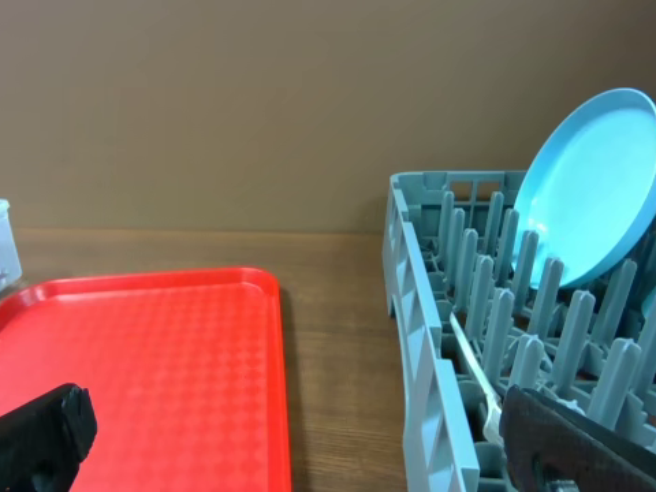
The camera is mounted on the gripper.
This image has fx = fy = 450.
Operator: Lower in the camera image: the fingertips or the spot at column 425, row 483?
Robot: The spot at column 425, row 483.
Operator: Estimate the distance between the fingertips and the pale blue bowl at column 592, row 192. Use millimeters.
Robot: 416 millimeters.
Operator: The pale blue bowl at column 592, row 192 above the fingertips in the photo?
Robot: Yes.
